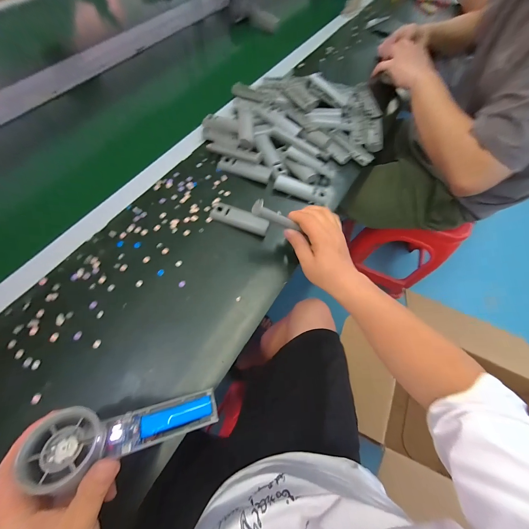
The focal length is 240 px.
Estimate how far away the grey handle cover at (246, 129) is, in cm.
48.5
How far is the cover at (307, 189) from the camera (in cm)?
45.7
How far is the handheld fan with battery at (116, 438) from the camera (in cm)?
23.4
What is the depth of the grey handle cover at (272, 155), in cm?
48.2
